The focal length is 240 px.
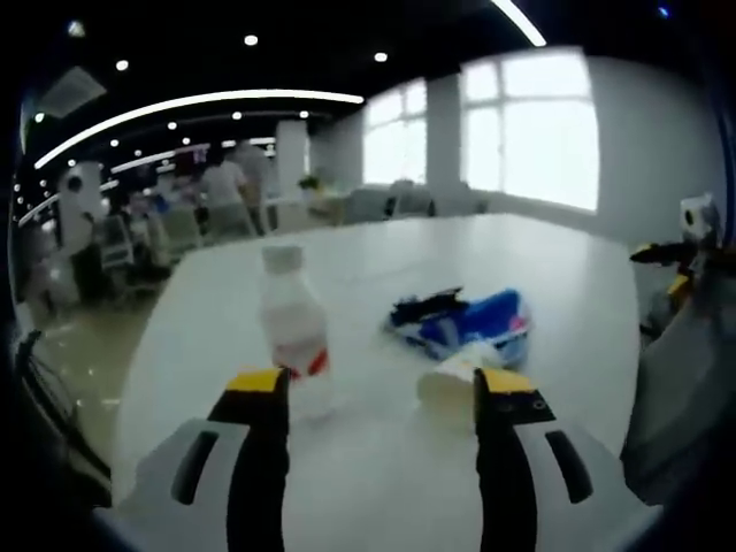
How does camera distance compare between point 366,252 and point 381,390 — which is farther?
point 366,252

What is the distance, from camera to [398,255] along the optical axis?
2.348 ft

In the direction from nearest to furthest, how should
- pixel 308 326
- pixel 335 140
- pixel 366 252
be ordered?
pixel 308 326
pixel 366 252
pixel 335 140

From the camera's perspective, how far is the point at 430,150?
3.115m

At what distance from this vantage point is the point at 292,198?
299.2cm

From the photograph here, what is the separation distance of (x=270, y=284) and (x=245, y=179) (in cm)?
254.6

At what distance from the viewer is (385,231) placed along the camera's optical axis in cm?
101.8

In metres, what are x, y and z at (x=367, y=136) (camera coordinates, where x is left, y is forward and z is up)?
(0.212, 4.251, 2.587)

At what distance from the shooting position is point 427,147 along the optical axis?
3.144 m

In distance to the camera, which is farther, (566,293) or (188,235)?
(188,235)

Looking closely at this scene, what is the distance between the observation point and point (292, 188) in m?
5.098

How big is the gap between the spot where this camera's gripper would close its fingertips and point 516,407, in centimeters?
7.7

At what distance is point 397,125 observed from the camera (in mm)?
3554

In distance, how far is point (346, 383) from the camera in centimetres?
26.1

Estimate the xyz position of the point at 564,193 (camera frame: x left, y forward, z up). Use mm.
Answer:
(-1820, 1805, 746)

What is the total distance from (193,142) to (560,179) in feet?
21.925

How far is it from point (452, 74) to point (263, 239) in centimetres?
327.5

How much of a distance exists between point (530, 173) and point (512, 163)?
0.247 meters

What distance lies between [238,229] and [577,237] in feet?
8.325

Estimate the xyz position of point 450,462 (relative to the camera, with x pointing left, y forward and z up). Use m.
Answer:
(-0.063, 0.159, -0.170)

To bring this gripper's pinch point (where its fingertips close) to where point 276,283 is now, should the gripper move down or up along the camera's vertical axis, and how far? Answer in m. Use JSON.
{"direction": "up", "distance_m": 0.041}

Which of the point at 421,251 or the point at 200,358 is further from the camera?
the point at 421,251

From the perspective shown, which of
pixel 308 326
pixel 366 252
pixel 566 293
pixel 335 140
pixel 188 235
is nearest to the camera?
pixel 308 326

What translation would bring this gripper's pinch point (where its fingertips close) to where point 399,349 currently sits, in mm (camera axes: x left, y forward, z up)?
(-32, 199, -58)

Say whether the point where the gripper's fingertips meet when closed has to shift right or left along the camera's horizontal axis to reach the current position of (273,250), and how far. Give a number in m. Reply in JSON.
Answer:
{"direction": "left", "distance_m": 0.071}

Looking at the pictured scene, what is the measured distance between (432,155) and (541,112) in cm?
167.3

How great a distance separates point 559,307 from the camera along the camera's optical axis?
40.7cm
